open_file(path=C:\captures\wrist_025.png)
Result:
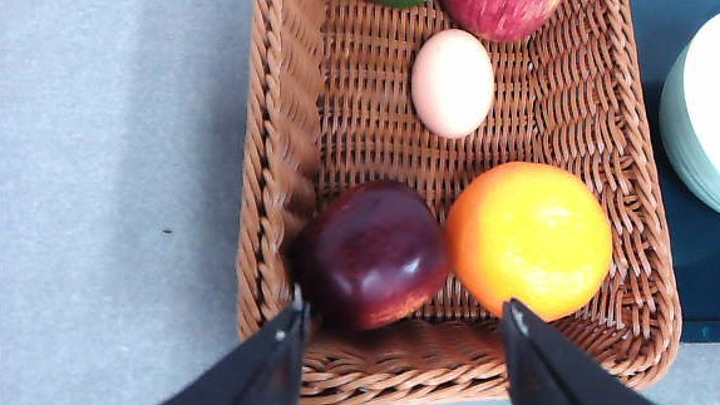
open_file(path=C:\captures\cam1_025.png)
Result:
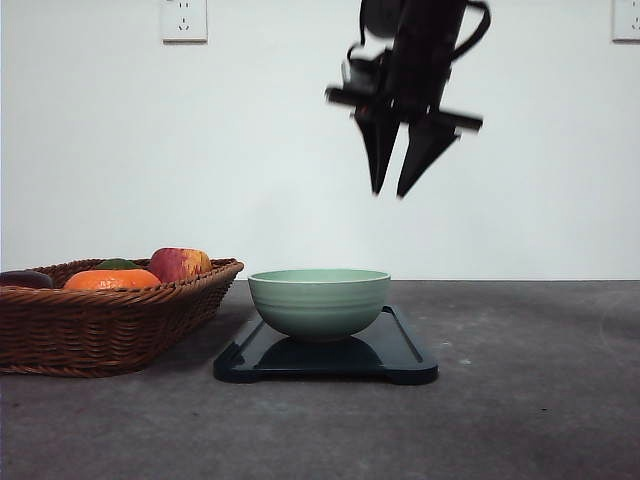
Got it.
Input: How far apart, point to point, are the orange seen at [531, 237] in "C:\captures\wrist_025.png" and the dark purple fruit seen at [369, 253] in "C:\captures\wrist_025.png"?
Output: 0.072 metres
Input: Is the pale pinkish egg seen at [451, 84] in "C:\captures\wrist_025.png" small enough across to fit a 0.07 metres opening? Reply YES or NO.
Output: YES
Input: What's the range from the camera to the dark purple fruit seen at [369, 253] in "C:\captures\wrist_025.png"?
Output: 0.229 metres
